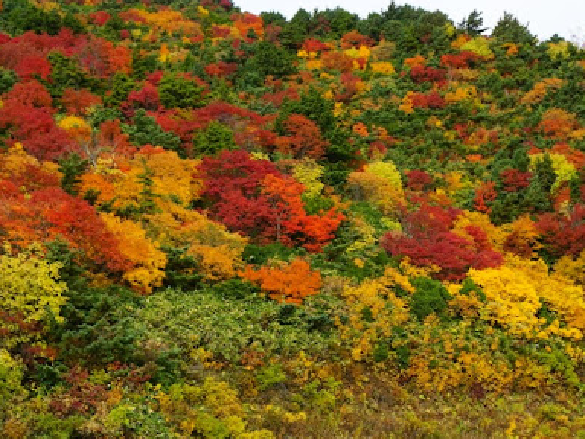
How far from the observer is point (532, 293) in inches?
1497

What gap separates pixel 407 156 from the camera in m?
60.9

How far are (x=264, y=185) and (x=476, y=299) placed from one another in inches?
544

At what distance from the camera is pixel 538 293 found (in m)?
39.3

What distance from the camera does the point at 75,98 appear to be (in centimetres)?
5697

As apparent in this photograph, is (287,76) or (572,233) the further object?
(287,76)

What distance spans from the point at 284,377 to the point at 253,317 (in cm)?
388

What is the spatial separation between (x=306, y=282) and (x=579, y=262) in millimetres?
18339

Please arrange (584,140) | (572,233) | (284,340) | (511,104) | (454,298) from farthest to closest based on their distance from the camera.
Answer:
1. (511,104)
2. (584,140)
3. (572,233)
4. (454,298)
5. (284,340)

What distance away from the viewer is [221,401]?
85.2 feet

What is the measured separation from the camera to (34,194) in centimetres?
3211

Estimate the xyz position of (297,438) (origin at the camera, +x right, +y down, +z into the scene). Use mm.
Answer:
(191, 7912, 27684)

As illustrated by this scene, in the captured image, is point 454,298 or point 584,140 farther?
point 584,140

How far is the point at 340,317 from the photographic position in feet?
112

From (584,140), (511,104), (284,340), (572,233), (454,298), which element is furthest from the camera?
(511,104)

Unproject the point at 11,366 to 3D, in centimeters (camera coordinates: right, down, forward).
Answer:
(-847, 445, 2366)

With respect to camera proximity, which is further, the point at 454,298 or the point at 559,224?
the point at 559,224

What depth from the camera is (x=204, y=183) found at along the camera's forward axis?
45454mm

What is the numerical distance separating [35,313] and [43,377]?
2467mm

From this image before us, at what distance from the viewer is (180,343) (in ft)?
95.8

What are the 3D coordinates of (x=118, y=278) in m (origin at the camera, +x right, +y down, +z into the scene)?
(-7.33, 2.50, 33.11)

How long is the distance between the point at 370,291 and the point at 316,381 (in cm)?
690

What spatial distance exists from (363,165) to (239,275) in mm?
22625
